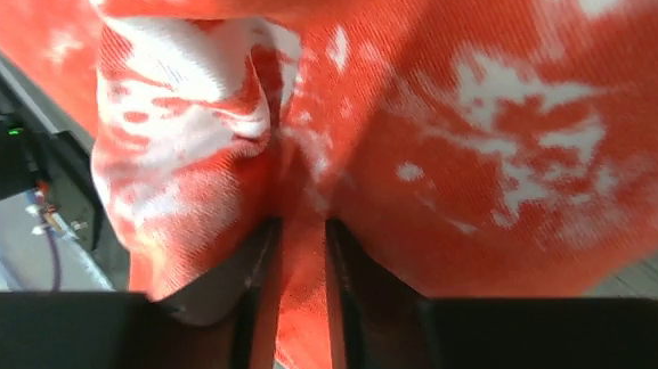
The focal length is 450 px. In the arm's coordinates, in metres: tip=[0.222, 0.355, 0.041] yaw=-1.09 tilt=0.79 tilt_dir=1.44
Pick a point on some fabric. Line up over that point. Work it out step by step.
Fabric: pixel (438, 74)
Where the gripper would land: (301, 229)
Gap right in the image ≈ 0.044 m
Gap up in the image ≈ 0.060 m
Image right, in the arm's axes = (cos(yaw), sin(yaw)) = (cos(-1.09), sin(-1.09)) = (0.462, -0.887)
Image up, in the arm's axes = (-sin(yaw), cos(yaw)) = (0.887, 0.462)
Move = gap right × image right + gap up × image up = 0.044 × (0.462, -0.887) + 0.060 × (0.887, 0.462) = (0.074, -0.011) m
Goal = tip + move = (0.222, 0.355) + (0.074, -0.011) = (0.296, 0.344) m
Length of the move = √(0.074² + (-0.011)²) = 0.075 m
Lined up before the move (within 0.02 m)? 0.075 ≥ 0.02, so no
